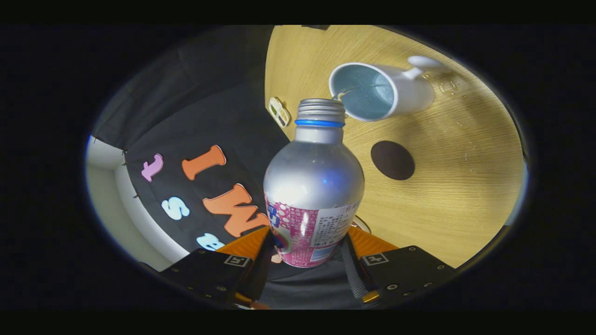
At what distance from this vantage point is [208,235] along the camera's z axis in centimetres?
66.1

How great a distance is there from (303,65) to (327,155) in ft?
0.982

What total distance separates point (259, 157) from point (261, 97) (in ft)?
1.151

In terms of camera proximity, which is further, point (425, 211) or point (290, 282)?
point (290, 282)

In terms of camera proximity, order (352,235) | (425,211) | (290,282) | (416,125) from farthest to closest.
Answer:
(290,282) → (425,211) → (416,125) → (352,235)

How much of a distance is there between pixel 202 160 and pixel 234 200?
10.84 inches

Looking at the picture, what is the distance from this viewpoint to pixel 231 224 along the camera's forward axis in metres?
0.694

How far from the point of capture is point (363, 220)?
0.447 meters

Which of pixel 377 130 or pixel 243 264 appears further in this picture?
pixel 377 130

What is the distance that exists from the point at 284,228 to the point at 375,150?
224 mm

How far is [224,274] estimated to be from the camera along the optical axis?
5.2 cm

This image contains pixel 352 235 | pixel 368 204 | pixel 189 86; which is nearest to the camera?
pixel 352 235

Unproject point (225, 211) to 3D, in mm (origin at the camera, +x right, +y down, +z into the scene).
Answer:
(-381, 215, 678)

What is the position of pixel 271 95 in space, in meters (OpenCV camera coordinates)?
(-0.119, -0.352, 0.515)

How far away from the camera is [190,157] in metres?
0.589

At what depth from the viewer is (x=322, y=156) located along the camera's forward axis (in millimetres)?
76

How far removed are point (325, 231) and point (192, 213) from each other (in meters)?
0.816

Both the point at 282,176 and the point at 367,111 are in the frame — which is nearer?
the point at 282,176

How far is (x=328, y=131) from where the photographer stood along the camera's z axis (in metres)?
0.076

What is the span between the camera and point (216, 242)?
2.221 feet

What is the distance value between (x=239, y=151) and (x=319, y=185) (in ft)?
2.215

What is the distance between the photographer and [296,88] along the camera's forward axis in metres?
0.335

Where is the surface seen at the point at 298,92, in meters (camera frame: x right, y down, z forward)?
(-0.007, -0.238, 0.338)
